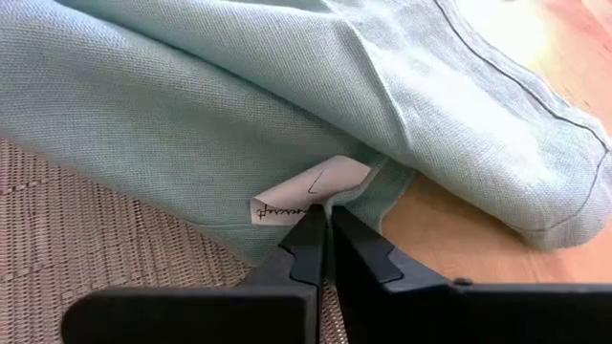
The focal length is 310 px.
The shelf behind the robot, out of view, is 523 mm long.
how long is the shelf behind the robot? The shelf behind the robot is 523 mm long.
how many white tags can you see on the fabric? One white tag
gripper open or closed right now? Closed
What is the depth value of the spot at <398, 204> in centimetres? 11.0
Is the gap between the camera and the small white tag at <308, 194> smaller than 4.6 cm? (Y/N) N
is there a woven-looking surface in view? Yes, there's a brownish woven surface at the lower left.
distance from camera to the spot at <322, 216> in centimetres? 9.5
